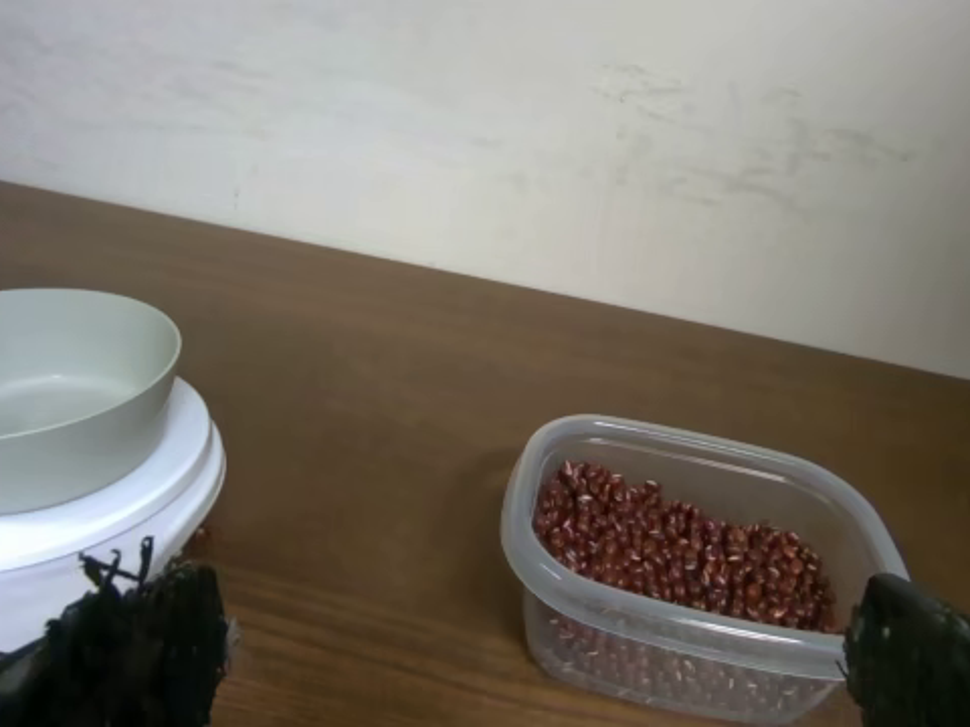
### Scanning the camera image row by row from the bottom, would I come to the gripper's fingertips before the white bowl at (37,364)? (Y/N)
Y

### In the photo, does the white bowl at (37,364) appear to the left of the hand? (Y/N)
Y

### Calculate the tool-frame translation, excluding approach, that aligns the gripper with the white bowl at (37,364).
left: 24.7 cm; down: 6.0 cm

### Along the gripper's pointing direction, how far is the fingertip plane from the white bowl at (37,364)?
approximately 21.1 cm

